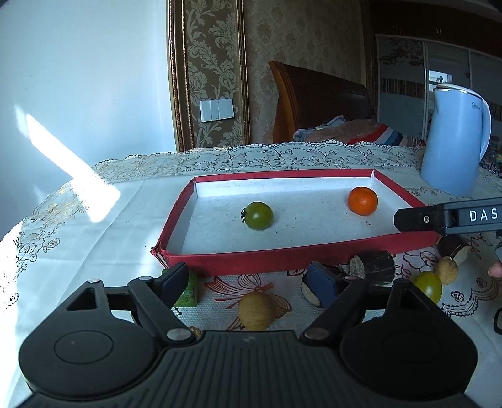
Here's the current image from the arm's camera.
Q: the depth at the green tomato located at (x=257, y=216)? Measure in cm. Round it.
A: 27
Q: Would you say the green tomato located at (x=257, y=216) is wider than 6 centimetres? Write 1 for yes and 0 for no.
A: 0
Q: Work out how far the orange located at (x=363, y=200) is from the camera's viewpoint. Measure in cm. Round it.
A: 29
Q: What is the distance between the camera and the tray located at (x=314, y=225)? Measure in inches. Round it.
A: 11
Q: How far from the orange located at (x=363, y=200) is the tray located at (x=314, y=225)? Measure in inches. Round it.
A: 3
